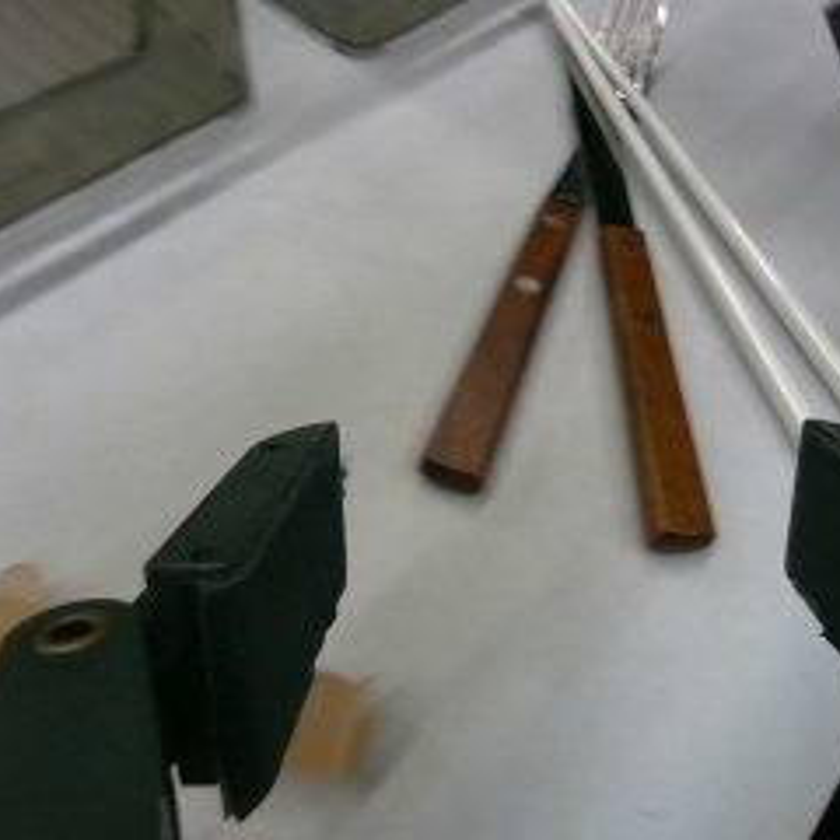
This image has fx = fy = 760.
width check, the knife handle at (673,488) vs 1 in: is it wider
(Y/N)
N
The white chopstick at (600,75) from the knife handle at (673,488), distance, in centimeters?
approx 16.2 cm
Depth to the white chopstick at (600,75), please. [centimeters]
I'd estimate 26.4 cm.
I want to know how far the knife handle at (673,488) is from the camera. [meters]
About 0.178 m from the camera.
